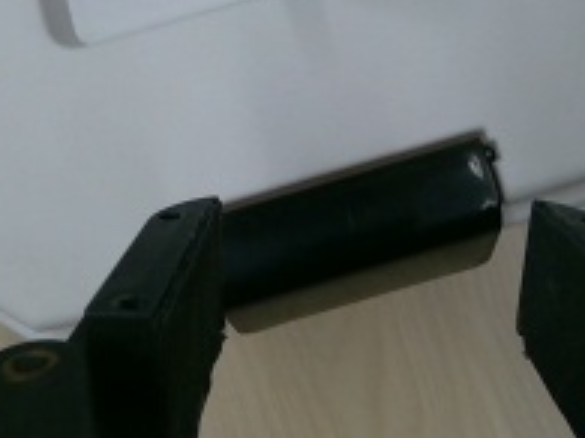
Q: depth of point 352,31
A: 14.7 cm
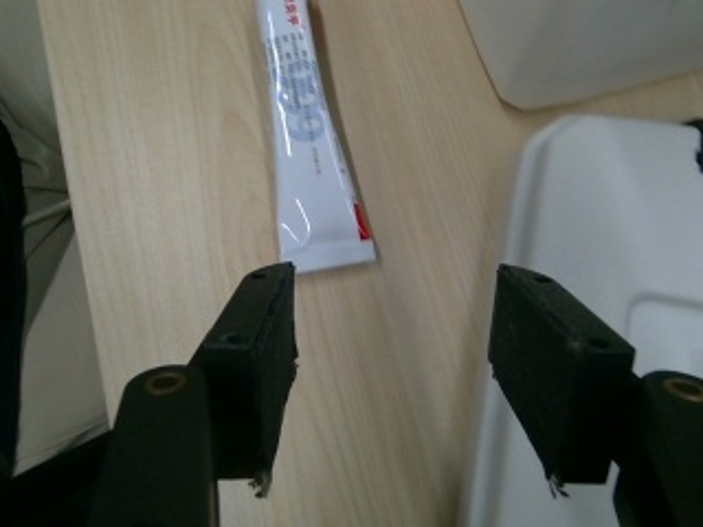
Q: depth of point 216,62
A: 20.0 cm
